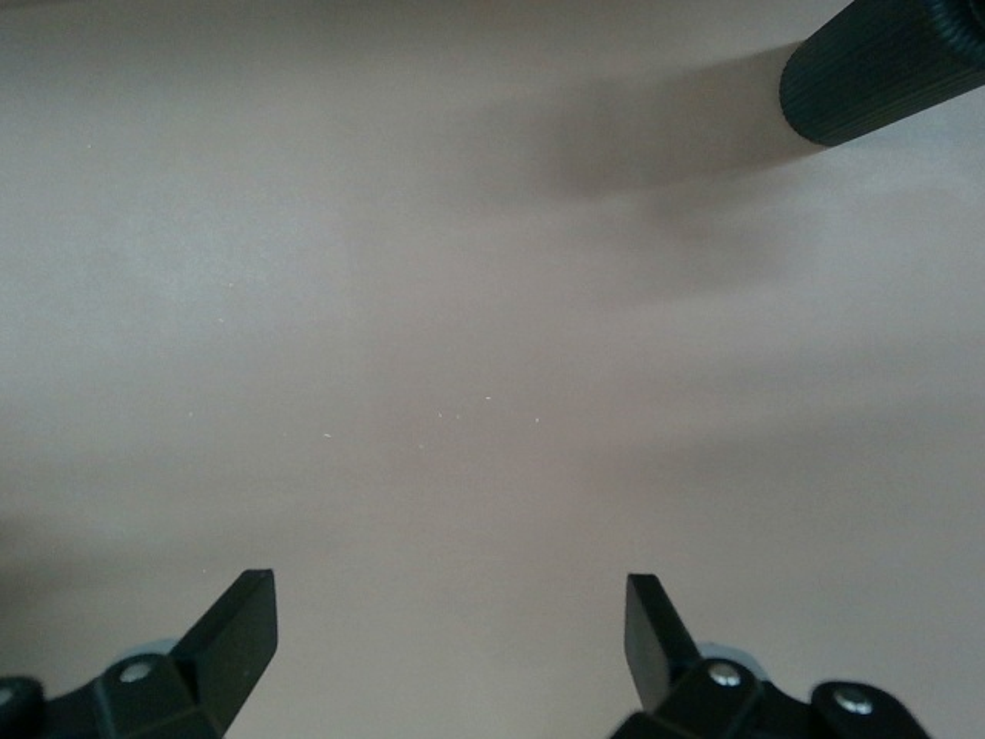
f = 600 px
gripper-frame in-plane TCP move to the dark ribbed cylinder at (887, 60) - right by 0.266 meters and up by 0.234 meters
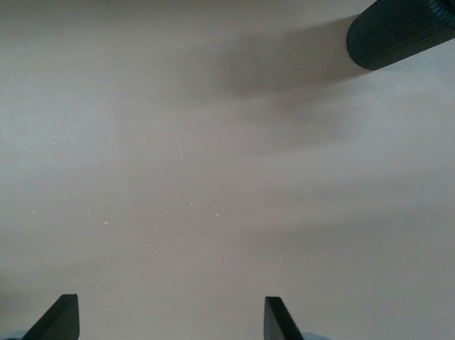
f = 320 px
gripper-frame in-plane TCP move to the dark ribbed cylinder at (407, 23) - right by 0.265 meters and up by 0.233 meters
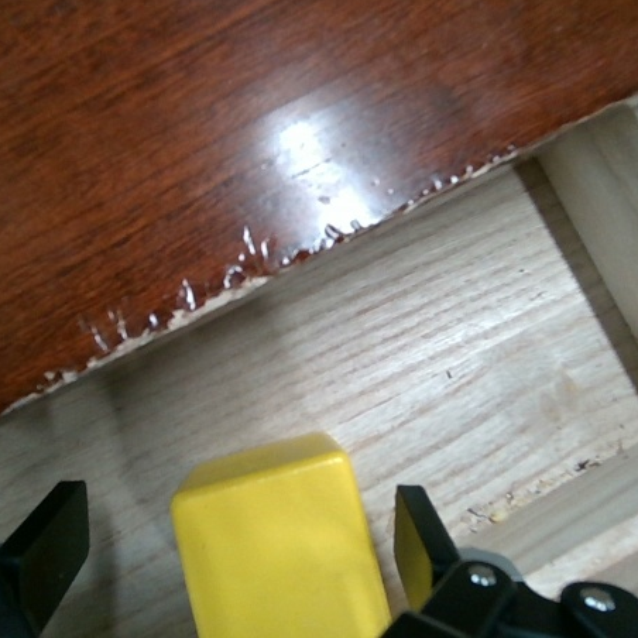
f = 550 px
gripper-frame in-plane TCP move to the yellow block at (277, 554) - right by 0.009 meters and down by 0.003 meters
